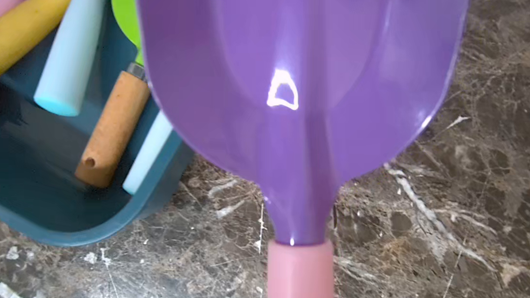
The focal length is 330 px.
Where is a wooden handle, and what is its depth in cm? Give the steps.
Location: (130, 94)
Opposite edges: (89, 183), (137, 77)
Apparent size = sqrt((137 - 89)^2 + (183 - 77)^2) = 116 px
Real size ≈ 7.8 cm
Distance from the camera = focal length * real size / apparent size = 330 * 7.8 / 116 = 22.2 cm
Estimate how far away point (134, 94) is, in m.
0.233
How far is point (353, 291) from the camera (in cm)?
24.2
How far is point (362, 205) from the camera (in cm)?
24.5
